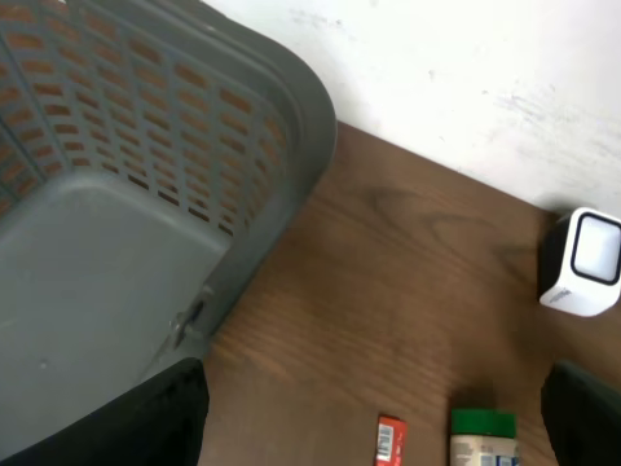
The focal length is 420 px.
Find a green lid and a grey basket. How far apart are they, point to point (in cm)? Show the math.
Green lid: at (490, 422), depth ~ 43.4 cm
Grey basket: at (145, 128), depth ~ 38.0 cm
Difference across the image ~ 44.0 cm
Depth difference = 43.4 - 38.0 = 5.4 cm
Distance = sqrt(difference across the image**2 + depth difference**2) = sqrt(44.0**2 + 5.4**2) = 44.3 cm
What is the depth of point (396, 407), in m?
0.458
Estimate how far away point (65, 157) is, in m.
0.457
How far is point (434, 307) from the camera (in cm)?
52.0
